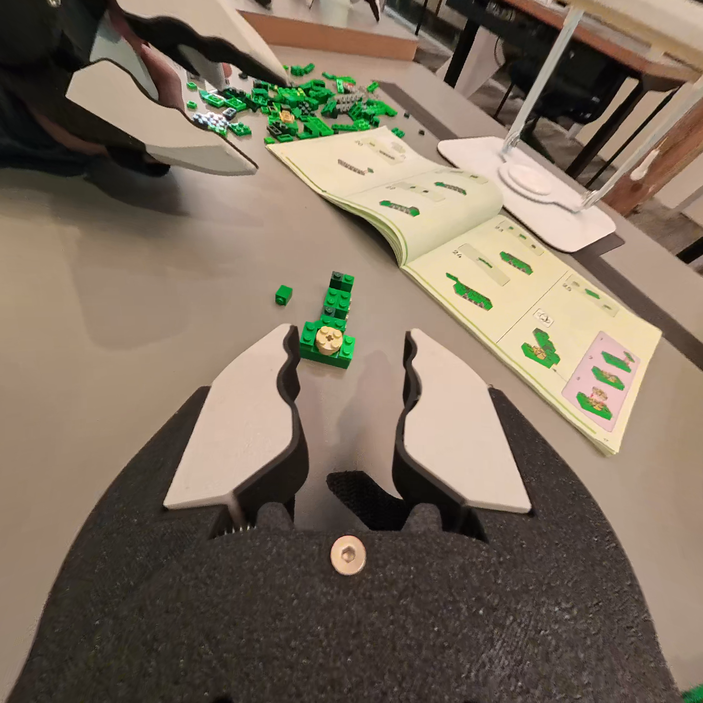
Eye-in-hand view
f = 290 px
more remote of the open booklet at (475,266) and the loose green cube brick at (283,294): the open booklet
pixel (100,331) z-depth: 160 millimeters
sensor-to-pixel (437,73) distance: 2287 millimeters
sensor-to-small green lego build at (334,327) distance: 180 millimeters
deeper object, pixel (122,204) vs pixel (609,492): pixel (122,204)
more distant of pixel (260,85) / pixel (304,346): pixel (260,85)
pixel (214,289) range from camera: 192 millimeters
